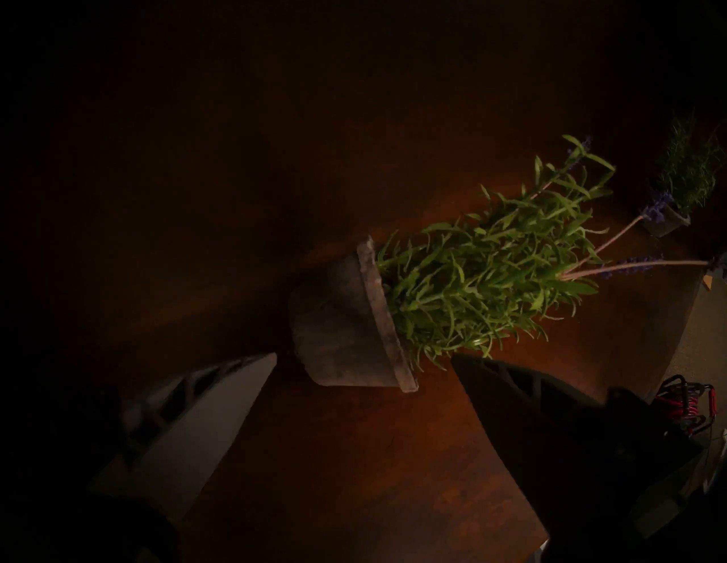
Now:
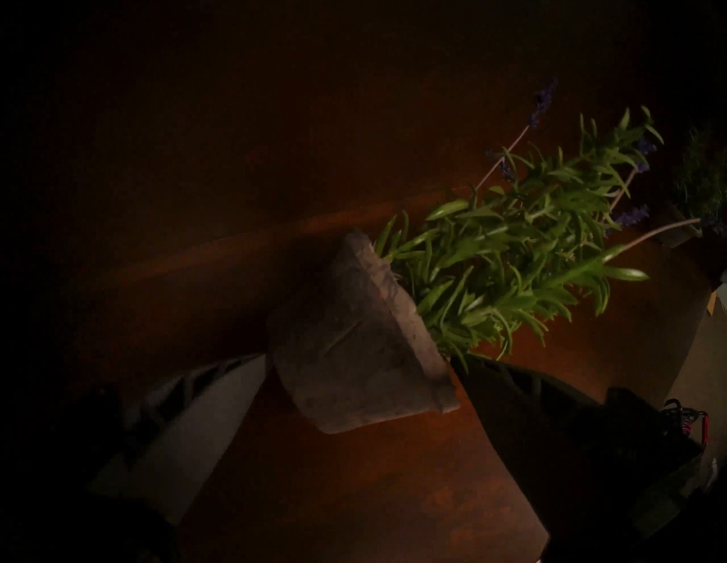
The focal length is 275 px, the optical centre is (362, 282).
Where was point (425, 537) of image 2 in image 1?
[438, 531]
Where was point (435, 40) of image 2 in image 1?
[413, 78]
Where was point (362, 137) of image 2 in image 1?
[352, 175]
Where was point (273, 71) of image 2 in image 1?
[265, 132]
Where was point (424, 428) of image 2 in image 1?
[430, 437]
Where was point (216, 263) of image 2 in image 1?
[229, 303]
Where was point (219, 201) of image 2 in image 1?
[226, 248]
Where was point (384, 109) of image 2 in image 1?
[370, 148]
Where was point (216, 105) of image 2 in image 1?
[216, 169]
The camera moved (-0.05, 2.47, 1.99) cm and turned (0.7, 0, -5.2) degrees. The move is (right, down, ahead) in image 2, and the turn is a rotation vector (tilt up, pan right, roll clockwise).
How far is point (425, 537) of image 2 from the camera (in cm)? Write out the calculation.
Same point in image 1: (438, 531)
Lens distortion: too large to triangulate
Estimated depth ≈ 12.4 cm
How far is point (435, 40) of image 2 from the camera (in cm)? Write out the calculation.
Same point in image 1: (413, 78)
Lens distortion: too large to triangulate
Estimated depth ≈ 15.7 cm
